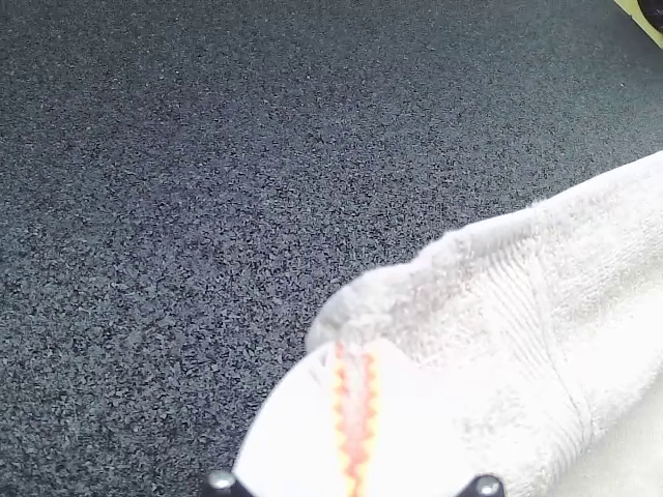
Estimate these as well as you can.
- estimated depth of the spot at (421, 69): 35 cm.
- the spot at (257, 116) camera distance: 27 cm.
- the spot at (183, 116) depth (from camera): 26 cm.
